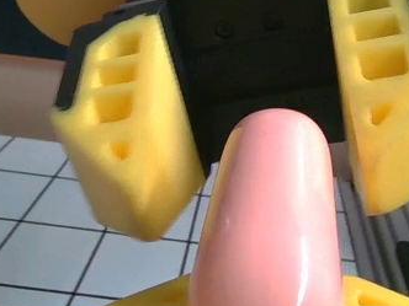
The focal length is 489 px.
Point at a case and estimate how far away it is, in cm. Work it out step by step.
Location: (265, 247)
Edges: (195, 263), (340, 263)
Size in pixels = 340 − 195 = 145 px
Real size ≈ 2.0 cm
Depth = focal length × real size ÷ size in pixels = 489 × 2.0 ÷ 145 = 6.7 cm
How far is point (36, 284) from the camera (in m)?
0.487
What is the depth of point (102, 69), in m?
0.124
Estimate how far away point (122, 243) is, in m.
0.557
